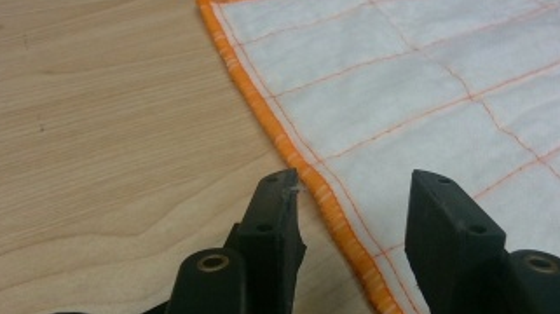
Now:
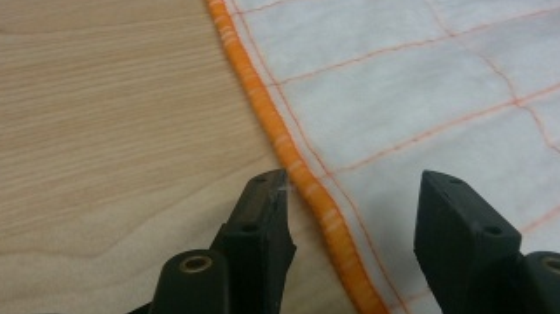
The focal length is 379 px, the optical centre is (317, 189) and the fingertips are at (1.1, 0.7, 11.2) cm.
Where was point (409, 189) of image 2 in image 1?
[385, 168]
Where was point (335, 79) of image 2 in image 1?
[321, 89]
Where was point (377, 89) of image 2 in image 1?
[355, 95]
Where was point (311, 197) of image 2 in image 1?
[306, 178]
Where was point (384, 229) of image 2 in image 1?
[367, 198]
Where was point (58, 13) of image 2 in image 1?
[92, 55]
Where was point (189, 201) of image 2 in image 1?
[209, 190]
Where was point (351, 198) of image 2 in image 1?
[338, 176]
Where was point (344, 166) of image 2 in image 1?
[332, 154]
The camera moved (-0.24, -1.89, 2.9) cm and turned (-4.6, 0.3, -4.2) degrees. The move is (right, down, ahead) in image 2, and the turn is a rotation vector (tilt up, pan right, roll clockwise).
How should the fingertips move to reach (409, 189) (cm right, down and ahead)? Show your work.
Same point in image 1: (385, 168)
Lens distortion: small
Corrected for the turn = (385, 168) rotated by (4.6, -0.3, 4.2) degrees = (386, 142)
Shift in y = 142 - 189 = -47 px
Pixels from centre = 142 - 189 = -47 px
Depth = (focal length * move down - pixels from centre * move ahead) / shift = (379 * (-1.89) - (-47) * 2.9) / (-47) = (-716.31 - (-136.3)) / (-47) = -580.01 / (-47) = 12.3 cm
Right of the camera = (x - centre x) * depth / focal length = (409 - 317) * 12.3 / 379 = 3.0 cm
Down from the camera = (y - centre y) * depth / focal length = (189 - 189) * 12.3 / 379 = 0.0 cm
From the fingertips = (right, down, depth) - fingertips = (3.0, 0.0, 12.3) - (1.1, 0.7, 11.2) = (1.9, -0.7, 1.1) cm
Between the fingers? maybe
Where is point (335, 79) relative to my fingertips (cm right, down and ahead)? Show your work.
Same point in image 1: (321, 89)
Lens distortion: small
Corrected for the turn = (321, 89) rotated by (4.6, -0.3, 4.2) degrees = (328, 56)
Shift in y = 56 - 79 = -23 px
Pixels from centre = 56 - 189 = -133 px
Depth = (focal length * move down - pixels from centre * move ahead) / shift = (379 * (-1.89) - (-133) * 2.9) / (-23) = (-716.31 - (-385.7)) / (-23) = -330.61 / (-23) = 14.4 cm
Right of the camera = (x - centre x) * depth / focal length = (335 - 317) * 14.4 / 379 = 0.7 cm
Down from the camera = (y - centre y) * depth / focal length = (79 - 189) * 14.4 / 379 = -4.2 cm
From the fingertips = (right, down, depth) - fingertips = (0.7, -4.2, 14.4) - (1.1, 0.7, 11.2) = (-0.4, -4.9, 3.2) cm
Between the fingers? no
